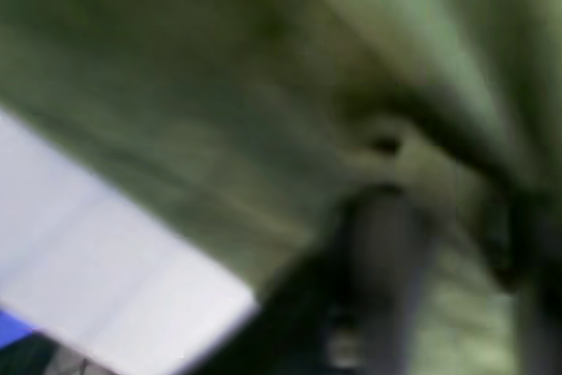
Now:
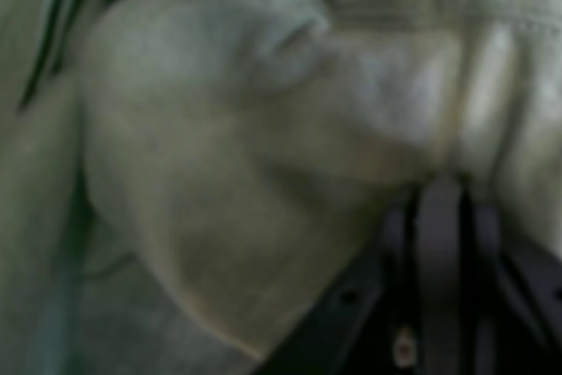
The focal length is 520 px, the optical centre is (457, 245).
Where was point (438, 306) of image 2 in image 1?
moved
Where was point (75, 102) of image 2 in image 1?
out of view
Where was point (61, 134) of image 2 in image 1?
out of view
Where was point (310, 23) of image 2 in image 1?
out of view
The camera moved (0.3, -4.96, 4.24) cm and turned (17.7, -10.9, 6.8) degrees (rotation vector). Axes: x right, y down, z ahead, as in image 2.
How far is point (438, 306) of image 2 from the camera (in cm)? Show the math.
In image 1: it moved, so can't triangulate
Depth by eye ≈ 9.5 cm
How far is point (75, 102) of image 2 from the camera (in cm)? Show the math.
In image 1: out of view, so can't triangulate
Depth by eye ≈ 11.9 cm
